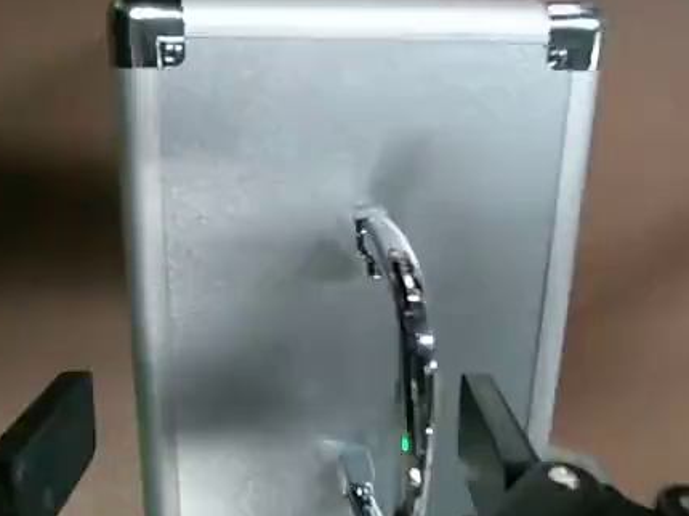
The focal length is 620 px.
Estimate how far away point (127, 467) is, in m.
0.398
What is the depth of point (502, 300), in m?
0.219
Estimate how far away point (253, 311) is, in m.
0.207
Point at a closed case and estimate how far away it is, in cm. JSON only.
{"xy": [263, 270], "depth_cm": 20.4}
